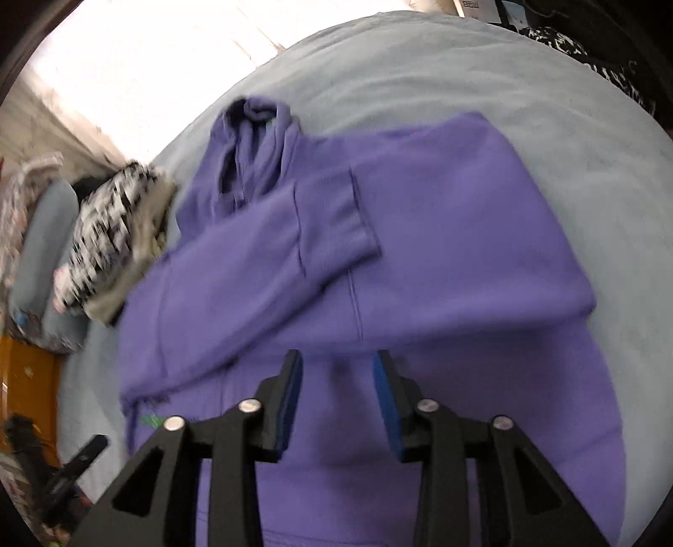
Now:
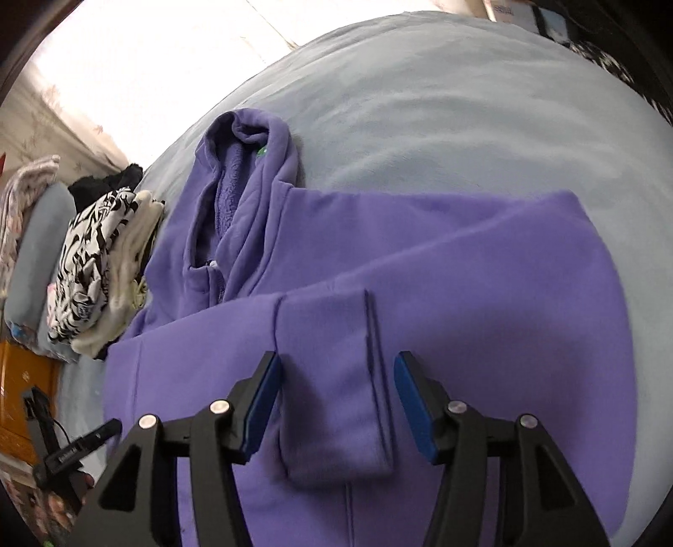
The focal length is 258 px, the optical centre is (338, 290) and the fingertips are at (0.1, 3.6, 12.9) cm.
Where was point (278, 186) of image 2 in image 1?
[289, 135]
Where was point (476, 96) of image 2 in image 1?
[428, 74]
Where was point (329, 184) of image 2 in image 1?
[323, 134]
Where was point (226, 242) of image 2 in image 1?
[250, 174]
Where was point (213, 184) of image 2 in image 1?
[232, 148]
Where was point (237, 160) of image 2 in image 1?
[249, 131]
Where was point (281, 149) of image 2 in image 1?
[287, 118]
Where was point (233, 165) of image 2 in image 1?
[247, 134]
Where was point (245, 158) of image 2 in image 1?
[254, 131]
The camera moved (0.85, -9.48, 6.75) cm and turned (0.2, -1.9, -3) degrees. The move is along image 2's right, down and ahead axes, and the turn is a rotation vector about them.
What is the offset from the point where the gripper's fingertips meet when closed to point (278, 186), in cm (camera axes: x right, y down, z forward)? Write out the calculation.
Match in image 1: (289, 135)
Lens distortion: too large to triangulate
Depth ≈ 18.2 cm
Right of the camera ≈ -4.6 cm
Down from the camera ≈ -7.9 cm
Offset = (right, down, depth) - fingertips = (-4.6, -7.9, 18.2) - (0.1, 3.6, 12.9) = (-4.7, -11.5, 5.3) cm
Between the fingers? no
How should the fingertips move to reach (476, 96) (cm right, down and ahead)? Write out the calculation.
Match in image 1: (428, 74)
Lens distortion: too large to triangulate
Depth ≈ 17.0 cm
Right of the camera ≈ 13.5 cm
Down from the camera ≈ -18.9 cm
Offset = (right, down, depth) - fingertips = (13.5, -18.9, 17.0) - (0.1, 3.6, 12.9) = (13.4, -22.5, 4.1) cm
Between the fingers? no
